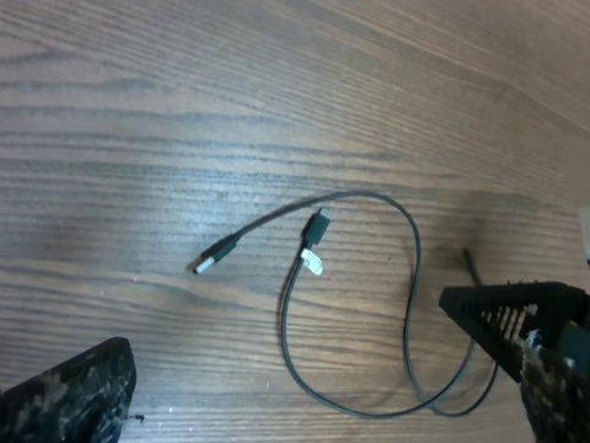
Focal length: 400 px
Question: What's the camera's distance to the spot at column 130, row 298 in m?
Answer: About 0.257 meters.

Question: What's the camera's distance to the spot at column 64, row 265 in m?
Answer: About 0.245 meters.

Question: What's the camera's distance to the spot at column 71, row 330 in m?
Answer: About 0.247 meters.

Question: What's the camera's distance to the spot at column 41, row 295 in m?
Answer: About 0.241 meters.

